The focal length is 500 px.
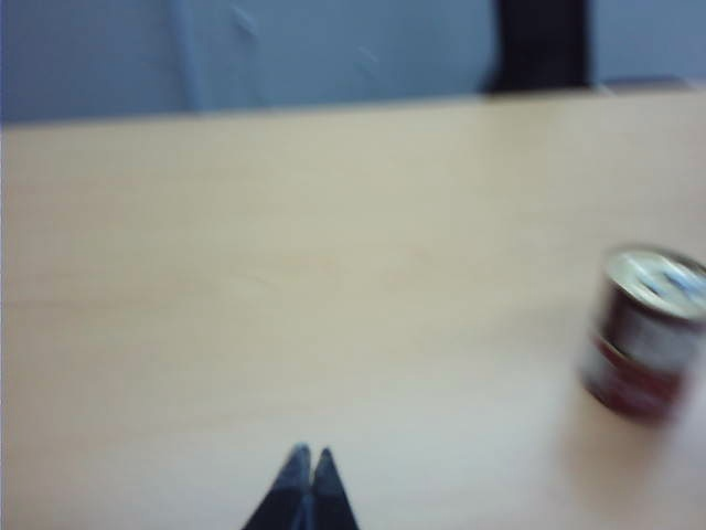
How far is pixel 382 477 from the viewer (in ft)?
0.801

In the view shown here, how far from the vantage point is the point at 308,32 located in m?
1.765

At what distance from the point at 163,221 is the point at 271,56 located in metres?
1.515

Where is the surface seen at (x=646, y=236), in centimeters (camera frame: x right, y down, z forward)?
(24.5, -2.5, 43.4)

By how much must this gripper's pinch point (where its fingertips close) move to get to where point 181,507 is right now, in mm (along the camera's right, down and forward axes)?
(-74, 73, 136)

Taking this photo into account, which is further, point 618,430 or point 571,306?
point 571,306

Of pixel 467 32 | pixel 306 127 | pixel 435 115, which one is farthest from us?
pixel 467 32

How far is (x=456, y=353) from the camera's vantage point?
31.5cm

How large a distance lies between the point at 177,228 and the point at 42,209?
5.30 inches

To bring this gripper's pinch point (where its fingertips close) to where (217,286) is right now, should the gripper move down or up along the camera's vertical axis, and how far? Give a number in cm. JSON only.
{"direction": "up", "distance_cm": 2.3}

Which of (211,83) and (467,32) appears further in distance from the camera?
(467,32)

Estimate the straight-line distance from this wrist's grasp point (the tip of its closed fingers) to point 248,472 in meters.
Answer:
0.170

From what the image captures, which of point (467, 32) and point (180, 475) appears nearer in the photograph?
point (180, 475)

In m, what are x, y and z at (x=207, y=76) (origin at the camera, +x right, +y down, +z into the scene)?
(-0.540, -0.663, 1.760)

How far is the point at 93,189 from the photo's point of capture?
1.619 feet

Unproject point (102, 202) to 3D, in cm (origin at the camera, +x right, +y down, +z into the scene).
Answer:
(-24.4, -6.0, 47.2)

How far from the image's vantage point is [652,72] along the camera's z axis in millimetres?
2223

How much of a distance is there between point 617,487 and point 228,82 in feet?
5.984

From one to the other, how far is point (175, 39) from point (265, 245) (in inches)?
60.92

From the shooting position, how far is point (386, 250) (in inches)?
16.22

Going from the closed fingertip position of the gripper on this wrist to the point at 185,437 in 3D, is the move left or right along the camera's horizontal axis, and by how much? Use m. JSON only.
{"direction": "left", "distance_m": 0.083}

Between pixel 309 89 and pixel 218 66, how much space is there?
32.8 centimetres

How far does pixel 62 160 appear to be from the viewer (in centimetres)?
54.7

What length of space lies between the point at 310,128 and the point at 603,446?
0.513 m

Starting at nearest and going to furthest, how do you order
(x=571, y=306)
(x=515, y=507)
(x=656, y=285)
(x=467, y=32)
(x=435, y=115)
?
(x=515, y=507), (x=656, y=285), (x=571, y=306), (x=435, y=115), (x=467, y=32)

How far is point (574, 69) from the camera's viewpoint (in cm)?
142.6

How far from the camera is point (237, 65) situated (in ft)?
5.788
